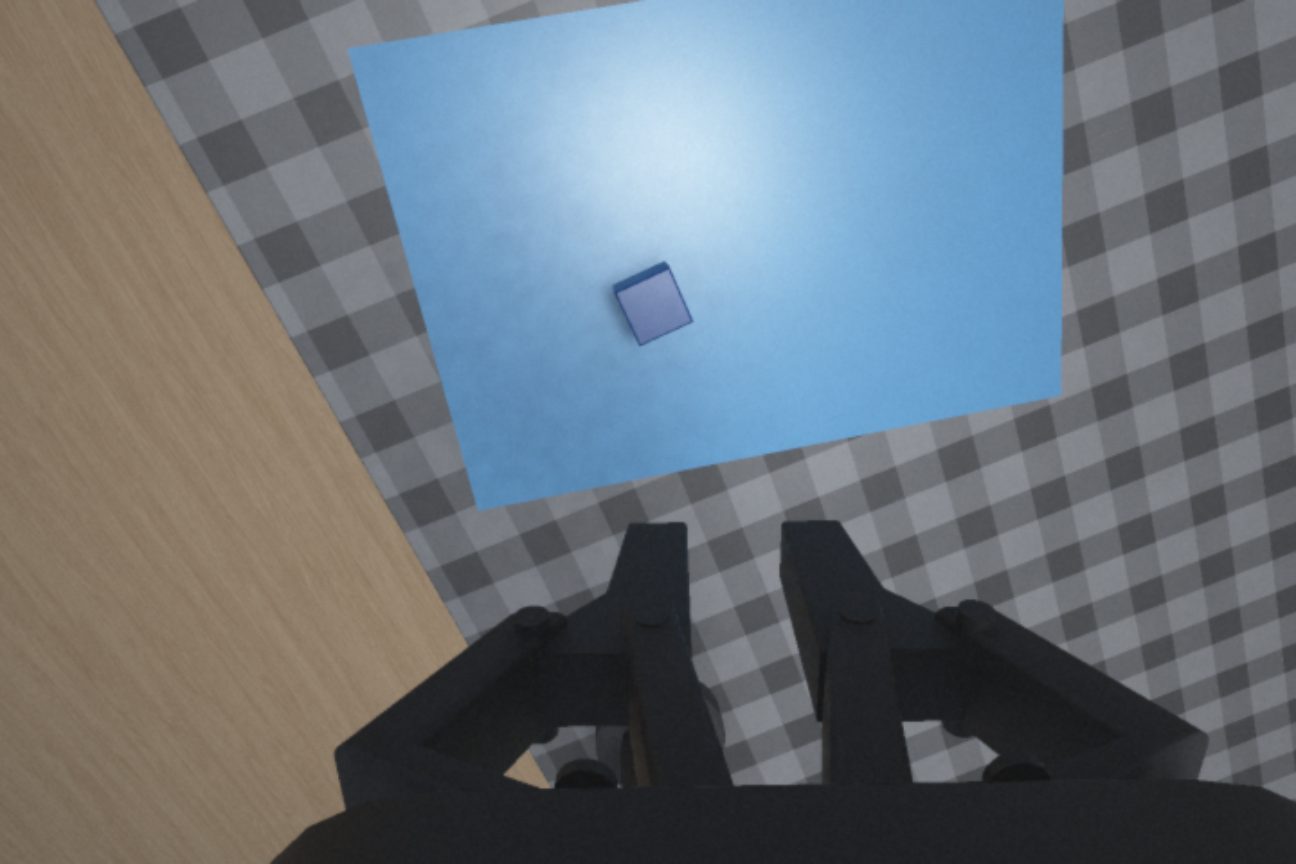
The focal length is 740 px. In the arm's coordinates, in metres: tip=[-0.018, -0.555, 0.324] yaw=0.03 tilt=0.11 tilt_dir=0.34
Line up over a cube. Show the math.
Cube: at (652, 303)
Going straight down, the gripper lands at: (637, 300)
Offset right in the image ≈ 0.008 m
Offset up in the image ≈ -0.001 m
Image right, in the arm's axes = (cos(yaw), sin(yaw)) = (cos(0.03), sin(0.03)) = (1.000, 0.030)
Image up, in the arm's axes = (-sin(yaw), cos(yaw)) = (-0.030, 1.000)
Move = offset right · image right + offset up · image up = 0.008 · (1.000, 0.030) + (-0.001) · (-0.030, 1.000) = (0.008, -0.001) m
New position = tip + move = (-0.018, -0.555) + (0.008, -0.001) = (-0.010, -0.556) m
Length of the move = √(0.008² + (-0.001)²) = 0.008 m
Already lined up (within 0.02 m)? 0.008 < 0.02, so yes
